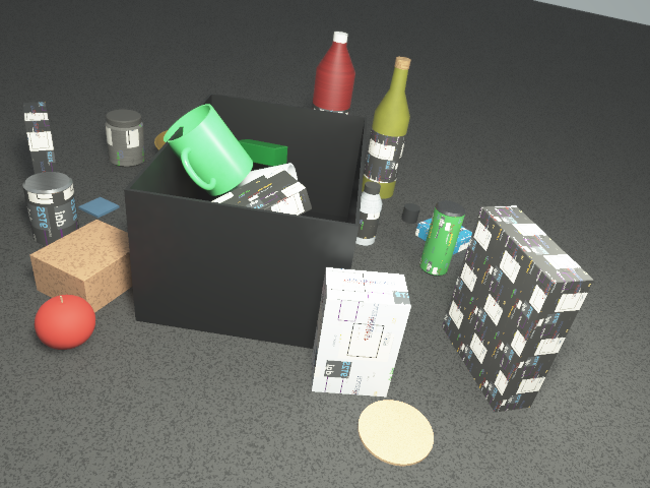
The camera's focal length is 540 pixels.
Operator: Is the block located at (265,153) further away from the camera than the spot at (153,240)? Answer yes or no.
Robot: yes
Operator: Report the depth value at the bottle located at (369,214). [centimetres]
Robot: 101.5 cm
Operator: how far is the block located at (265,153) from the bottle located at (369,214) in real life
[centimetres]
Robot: 22.9 cm
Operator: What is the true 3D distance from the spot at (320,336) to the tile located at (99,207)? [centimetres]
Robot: 58.7 cm
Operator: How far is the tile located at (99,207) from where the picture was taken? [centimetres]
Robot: 103.8 cm
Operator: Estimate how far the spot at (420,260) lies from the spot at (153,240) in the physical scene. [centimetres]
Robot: 49.7 cm
